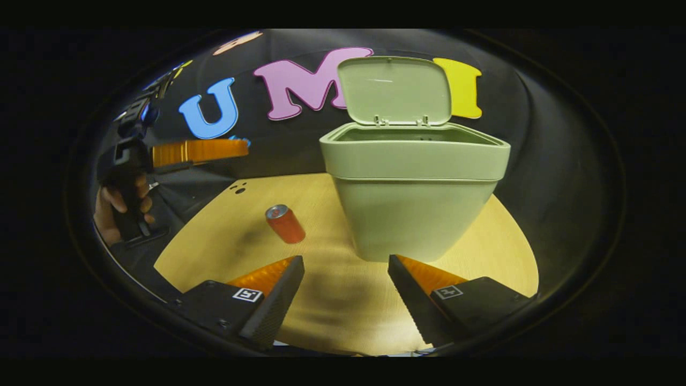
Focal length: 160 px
Input: From the camera's viewpoint, is the spot at pixel (x=258, y=304) closer in than the spot at pixel (x=313, y=125)?
Output: Yep
Input: What's the 3D distance the spot at pixel (x=381, y=253) to the spot at pixel (x=313, y=125)? No need to be exact. Don't use digits.
Output: Forty-eight centimetres
Input: depth of the spot at pixel (x=381, y=253) relative to the spot at pixel (x=346, y=170), how much more
No need to be exact. Don't use digits.
Output: Twelve centimetres
Input: 28 centimetres: is the spot at pixel (x=311, y=123) farther than that from the camera?
Output: Yep
Input: Tell me how far into the scene the spot at pixel (x=410, y=173) sits, measured from the camera. No need to be exact. Don't use digits.
Output: Fifteen centimetres
Input: I need the actual distance from the spot at pixel (x=315, y=222) to the spot at pixel (x=410, y=173), not the on-screen one. No need to be exact. Don't use digits.
Output: Thirty-three centimetres
Input: I want to know how far the spot at pixel (x=315, y=222) is from the camera. No need to be exact. Don't use digits.
Output: Forty-four centimetres
